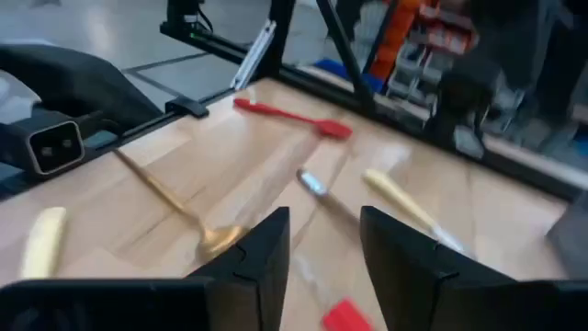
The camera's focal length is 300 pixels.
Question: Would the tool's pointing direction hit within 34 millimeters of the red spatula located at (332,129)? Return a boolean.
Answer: False

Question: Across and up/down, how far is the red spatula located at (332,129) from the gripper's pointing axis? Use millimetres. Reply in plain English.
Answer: To center the red spatula located at (332,129) on the tool axis, the gripper moves 47 millimeters right and 55 millimeters down.

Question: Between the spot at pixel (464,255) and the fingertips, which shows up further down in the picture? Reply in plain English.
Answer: The spot at pixel (464,255) is further down in the picture.

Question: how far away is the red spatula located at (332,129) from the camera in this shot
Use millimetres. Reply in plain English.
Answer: The red spatula located at (332,129) is at a depth of 482 millimeters.

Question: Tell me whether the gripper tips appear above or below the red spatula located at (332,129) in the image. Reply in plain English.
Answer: In the image, the gripper tips are below the red spatula located at (332,129).

